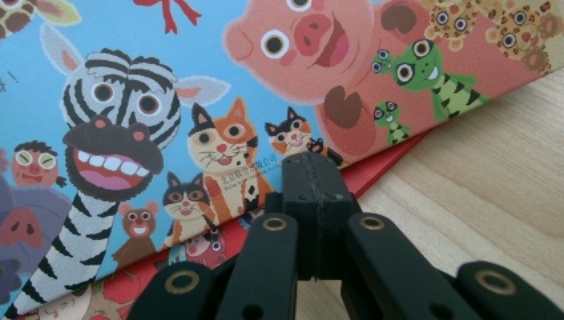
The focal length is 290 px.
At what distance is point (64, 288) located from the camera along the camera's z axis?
103 millimetres

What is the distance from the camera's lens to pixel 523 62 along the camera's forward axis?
0.100 m

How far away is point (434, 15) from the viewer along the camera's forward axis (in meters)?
0.095

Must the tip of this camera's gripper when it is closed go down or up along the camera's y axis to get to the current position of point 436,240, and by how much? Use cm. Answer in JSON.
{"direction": "down", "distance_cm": 2.1}

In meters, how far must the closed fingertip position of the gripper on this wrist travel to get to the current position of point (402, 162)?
0.046

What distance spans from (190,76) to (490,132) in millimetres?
123

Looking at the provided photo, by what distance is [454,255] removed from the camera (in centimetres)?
10.3

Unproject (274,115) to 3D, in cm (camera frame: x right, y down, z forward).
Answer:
(-0.2, -1.5, 9.4)

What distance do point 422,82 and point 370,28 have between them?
2.6cm

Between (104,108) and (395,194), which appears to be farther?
(395,194)

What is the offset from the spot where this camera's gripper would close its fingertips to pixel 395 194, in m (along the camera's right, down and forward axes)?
(0.038, 0.005, 0.006)

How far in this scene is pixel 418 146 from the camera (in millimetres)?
126

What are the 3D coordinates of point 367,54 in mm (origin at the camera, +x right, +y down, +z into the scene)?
(29, -35, 95)

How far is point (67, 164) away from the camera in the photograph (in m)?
0.086

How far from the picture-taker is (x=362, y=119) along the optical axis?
0.098 metres

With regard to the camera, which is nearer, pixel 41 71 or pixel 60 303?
pixel 41 71

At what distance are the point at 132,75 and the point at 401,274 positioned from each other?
0.087 meters

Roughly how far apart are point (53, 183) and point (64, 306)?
5.5cm

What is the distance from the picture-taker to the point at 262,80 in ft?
0.300

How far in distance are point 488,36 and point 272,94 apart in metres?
0.077

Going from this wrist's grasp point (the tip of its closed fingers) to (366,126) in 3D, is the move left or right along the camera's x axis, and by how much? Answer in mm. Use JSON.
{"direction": "right", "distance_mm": 20}

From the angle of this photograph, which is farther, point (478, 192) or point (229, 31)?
point (478, 192)

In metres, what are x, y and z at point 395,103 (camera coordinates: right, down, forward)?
(0.039, -0.020, 0.099)

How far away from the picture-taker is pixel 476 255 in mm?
102
